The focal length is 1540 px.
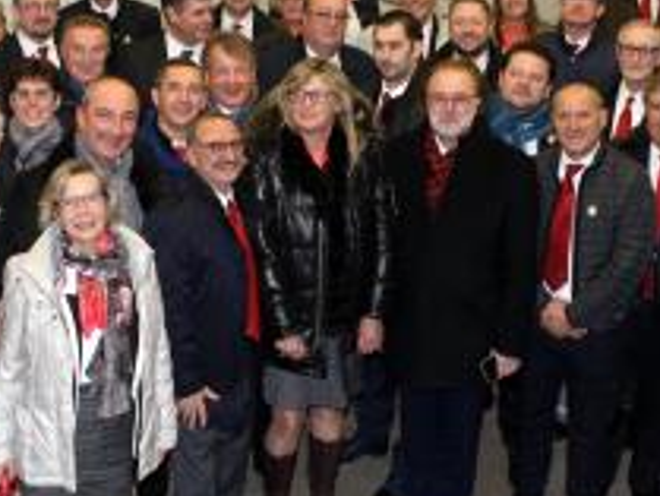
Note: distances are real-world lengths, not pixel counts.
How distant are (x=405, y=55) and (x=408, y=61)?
54 millimetres

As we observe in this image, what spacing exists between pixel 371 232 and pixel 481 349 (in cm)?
57

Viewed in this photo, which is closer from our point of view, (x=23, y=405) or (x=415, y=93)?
(x=23, y=405)

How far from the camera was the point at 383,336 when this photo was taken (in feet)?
17.5

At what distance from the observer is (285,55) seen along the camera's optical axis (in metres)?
7.00

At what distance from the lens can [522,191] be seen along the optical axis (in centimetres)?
519

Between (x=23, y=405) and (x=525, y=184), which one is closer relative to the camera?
(x=23, y=405)

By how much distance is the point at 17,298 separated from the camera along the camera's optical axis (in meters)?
4.28

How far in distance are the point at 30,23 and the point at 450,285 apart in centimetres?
267

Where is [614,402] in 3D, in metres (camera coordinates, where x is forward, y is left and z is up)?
(5.65, -1.03, -0.56)

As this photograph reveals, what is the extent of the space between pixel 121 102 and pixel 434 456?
174 cm

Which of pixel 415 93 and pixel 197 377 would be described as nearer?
pixel 197 377

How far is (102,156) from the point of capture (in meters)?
4.98

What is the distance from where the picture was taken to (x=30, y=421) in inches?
170

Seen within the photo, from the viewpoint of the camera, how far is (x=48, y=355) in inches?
168

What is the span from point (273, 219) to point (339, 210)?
0.23 metres

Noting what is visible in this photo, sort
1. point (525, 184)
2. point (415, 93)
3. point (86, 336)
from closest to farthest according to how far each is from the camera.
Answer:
point (86, 336) → point (525, 184) → point (415, 93)

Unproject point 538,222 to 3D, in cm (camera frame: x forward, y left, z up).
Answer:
(530, -71, 9)

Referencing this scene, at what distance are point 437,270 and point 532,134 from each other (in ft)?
3.06

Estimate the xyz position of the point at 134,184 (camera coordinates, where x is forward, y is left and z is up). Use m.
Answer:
(5.10, 0.65, 0.21)

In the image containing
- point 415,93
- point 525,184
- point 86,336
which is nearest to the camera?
point 86,336

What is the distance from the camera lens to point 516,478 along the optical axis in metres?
5.93

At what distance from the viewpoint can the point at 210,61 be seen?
5.58 m
